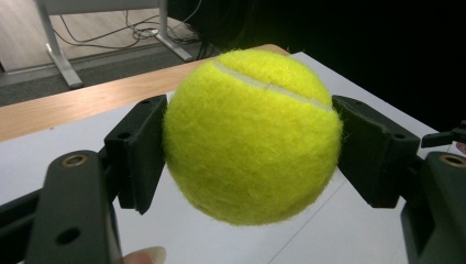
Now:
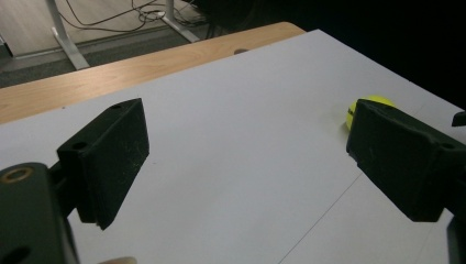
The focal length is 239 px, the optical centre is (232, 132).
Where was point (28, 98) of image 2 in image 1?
[17, 118]
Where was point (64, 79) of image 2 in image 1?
[54, 100]
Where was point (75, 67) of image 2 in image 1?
[67, 83]
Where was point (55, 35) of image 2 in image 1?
[48, 51]
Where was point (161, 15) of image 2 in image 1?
[154, 33]
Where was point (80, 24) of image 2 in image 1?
[74, 41]
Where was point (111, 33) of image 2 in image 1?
[105, 50]
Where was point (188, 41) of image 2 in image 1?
[180, 58]
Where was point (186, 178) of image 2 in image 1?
[167, 197]
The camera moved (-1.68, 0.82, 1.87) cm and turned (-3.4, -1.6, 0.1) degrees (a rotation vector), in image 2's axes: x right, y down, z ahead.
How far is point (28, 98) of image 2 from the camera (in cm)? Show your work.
Same point in image 1: (17, 118)
Lens distortion: small
With the camera's turn undone = (17, 118) rotated by (3.4, 1.6, -0.1) degrees = (28, 105)
Parallax in y = 105 - 98 = 7 px, too small to triangulate
Estimated depth ≈ 33.4 cm
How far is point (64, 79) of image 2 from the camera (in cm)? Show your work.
Same point in image 1: (54, 100)
Lens distortion: small
With the camera's turn undone = (54, 100) rotated by (3.4, 1.6, -0.1) degrees = (62, 87)
Parallax in y = 87 - 79 = 8 px, too small to triangulate
Estimated depth ≈ 37.3 cm
